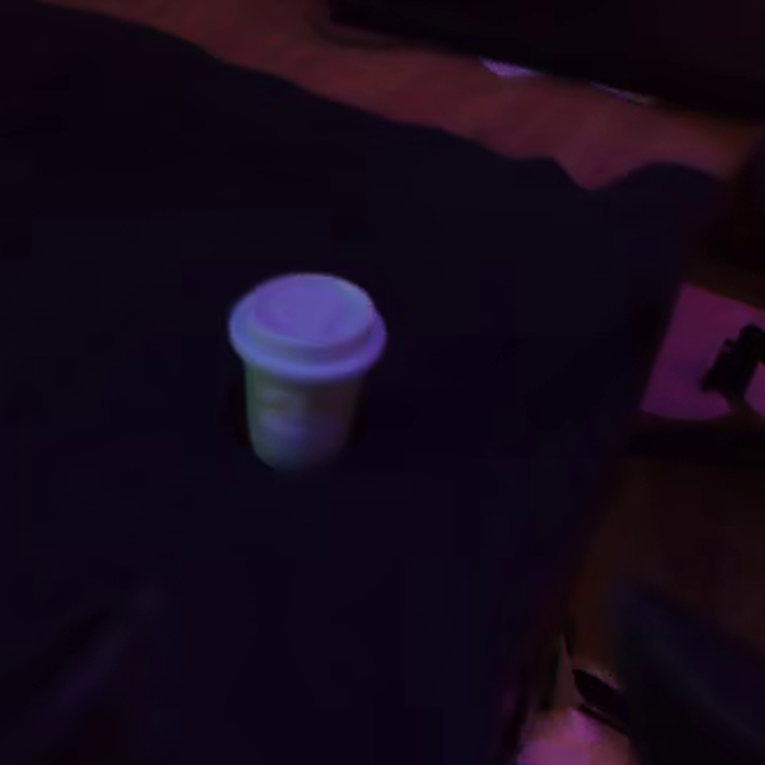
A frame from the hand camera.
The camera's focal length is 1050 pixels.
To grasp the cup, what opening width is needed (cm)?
3.1 cm.
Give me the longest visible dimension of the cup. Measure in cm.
4.5 cm.
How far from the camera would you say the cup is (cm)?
23.7 cm.
